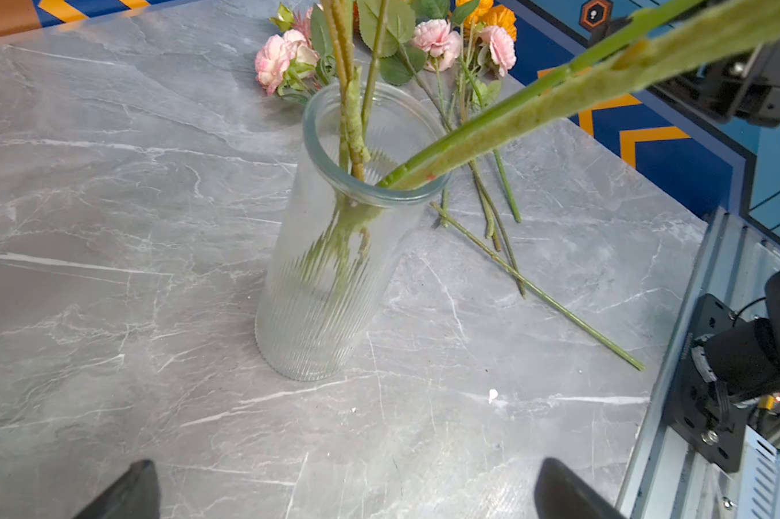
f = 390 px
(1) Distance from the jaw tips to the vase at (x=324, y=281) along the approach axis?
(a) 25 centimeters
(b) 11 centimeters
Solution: (b) 11 centimeters
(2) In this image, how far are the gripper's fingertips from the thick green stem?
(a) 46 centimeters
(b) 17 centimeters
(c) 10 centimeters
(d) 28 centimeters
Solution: (c) 10 centimeters
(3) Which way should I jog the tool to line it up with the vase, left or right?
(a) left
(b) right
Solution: (a) left
